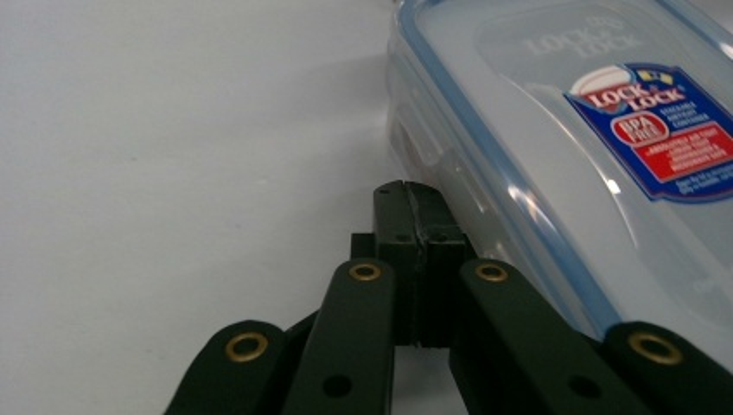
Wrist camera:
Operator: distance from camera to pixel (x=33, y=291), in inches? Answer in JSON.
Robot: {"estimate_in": 4.2}
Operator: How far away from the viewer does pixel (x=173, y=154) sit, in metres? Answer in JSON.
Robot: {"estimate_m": 0.131}
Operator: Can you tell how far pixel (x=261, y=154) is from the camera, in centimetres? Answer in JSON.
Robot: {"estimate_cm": 13.4}
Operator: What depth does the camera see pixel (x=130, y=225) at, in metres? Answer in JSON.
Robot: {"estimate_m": 0.118}
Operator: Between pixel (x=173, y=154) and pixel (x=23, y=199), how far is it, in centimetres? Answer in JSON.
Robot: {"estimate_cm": 4.7}
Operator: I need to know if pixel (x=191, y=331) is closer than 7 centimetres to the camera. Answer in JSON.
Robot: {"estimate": false}
